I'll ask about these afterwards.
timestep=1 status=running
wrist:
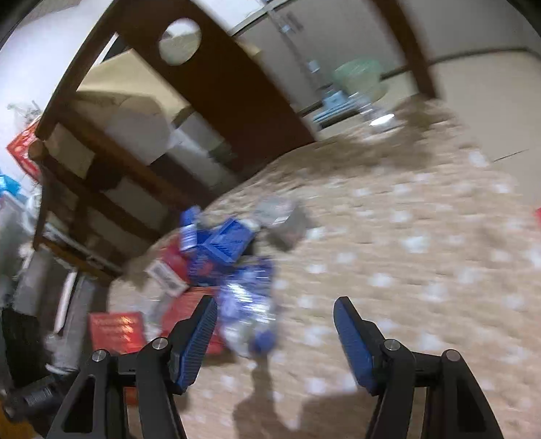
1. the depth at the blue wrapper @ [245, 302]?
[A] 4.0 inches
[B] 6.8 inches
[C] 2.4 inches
[B] 6.8 inches
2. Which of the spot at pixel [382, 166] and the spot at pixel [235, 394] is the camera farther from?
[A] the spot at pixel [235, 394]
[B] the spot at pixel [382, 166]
[B] the spot at pixel [382, 166]
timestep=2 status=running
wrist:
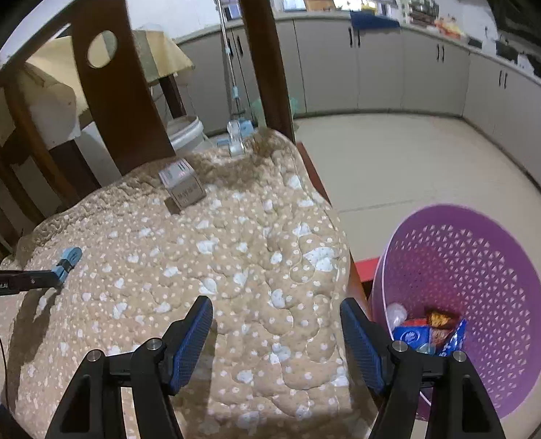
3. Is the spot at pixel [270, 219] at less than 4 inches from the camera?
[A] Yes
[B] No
[B] No
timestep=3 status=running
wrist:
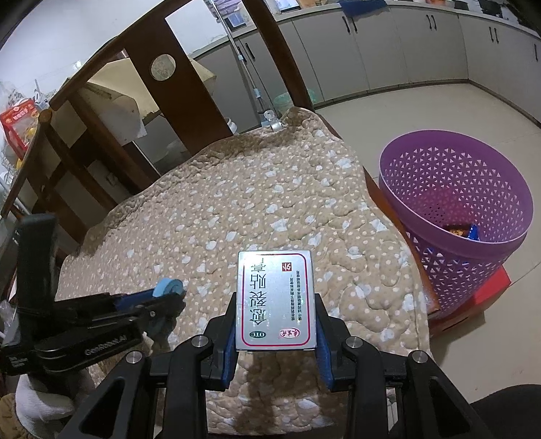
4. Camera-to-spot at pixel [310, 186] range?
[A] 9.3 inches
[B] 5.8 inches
[A] 9.3 inches
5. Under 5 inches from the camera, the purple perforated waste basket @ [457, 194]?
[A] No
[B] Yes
[A] No
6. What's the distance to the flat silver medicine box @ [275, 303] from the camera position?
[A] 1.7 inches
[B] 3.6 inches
[B] 3.6 inches
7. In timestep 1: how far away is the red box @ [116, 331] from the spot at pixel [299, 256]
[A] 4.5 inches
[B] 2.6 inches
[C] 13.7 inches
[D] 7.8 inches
[D] 7.8 inches
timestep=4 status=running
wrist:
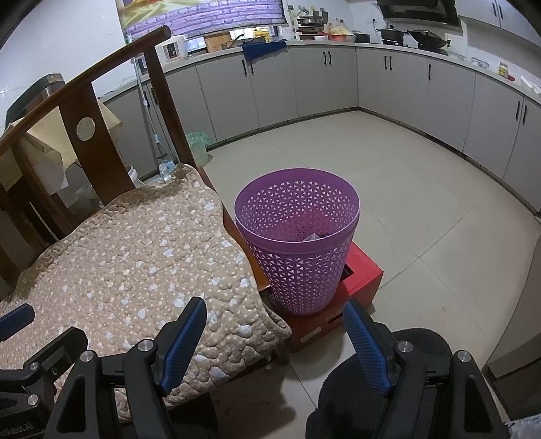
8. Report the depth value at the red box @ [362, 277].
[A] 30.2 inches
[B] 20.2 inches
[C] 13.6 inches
[B] 20.2 inches
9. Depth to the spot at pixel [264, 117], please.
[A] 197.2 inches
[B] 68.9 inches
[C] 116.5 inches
[B] 68.9 inches
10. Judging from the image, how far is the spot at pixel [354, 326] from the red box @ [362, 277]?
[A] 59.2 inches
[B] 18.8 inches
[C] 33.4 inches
[B] 18.8 inches
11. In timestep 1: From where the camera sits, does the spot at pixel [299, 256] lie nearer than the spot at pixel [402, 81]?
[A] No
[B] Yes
[B] Yes
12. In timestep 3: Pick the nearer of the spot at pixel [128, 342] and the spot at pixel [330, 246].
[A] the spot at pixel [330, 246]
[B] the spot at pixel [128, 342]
[B] the spot at pixel [128, 342]
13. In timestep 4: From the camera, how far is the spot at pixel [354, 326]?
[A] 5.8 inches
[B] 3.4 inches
[B] 3.4 inches
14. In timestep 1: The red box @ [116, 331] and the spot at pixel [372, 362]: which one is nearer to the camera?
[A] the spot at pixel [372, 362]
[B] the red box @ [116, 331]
[A] the spot at pixel [372, 362]
